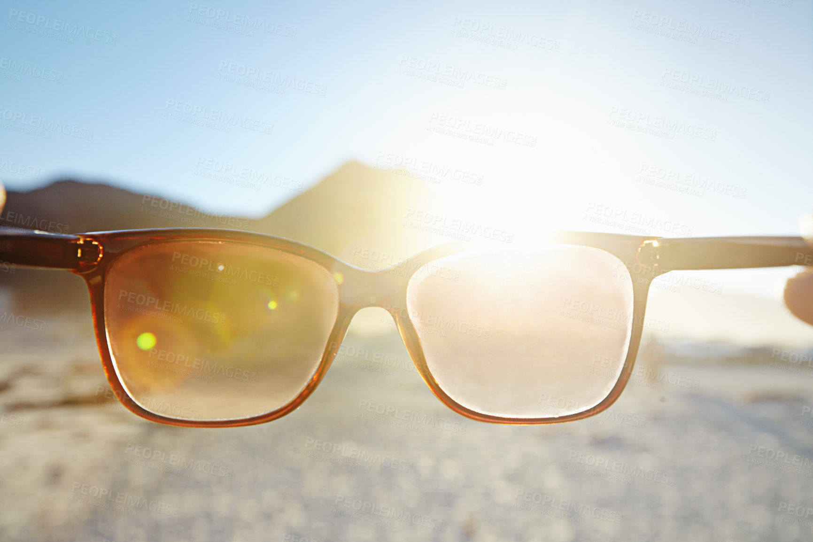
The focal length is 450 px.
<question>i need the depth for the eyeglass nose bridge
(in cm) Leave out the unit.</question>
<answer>10.9</answer>
